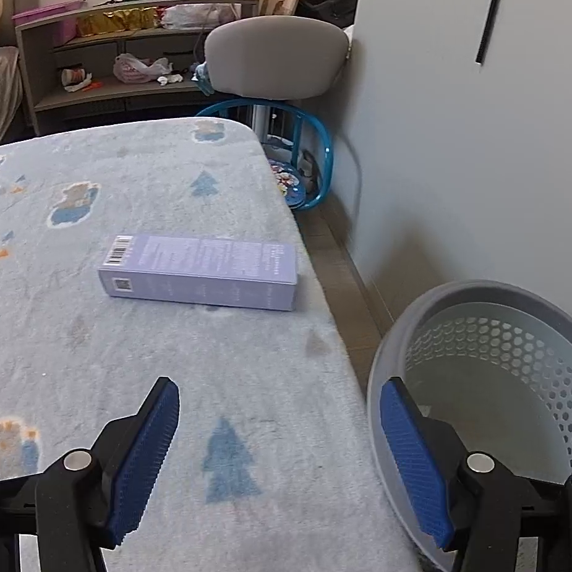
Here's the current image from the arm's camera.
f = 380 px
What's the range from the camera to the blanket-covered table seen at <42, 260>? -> That's 30.8 cm.
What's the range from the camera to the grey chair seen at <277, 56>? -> That's 78.0 cm.
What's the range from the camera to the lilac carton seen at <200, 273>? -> That's 27.0 cm.
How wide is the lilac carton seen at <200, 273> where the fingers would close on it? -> Probably around 5.2 cm.
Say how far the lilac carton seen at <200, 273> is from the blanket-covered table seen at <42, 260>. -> They're about 17.1 cm apart.
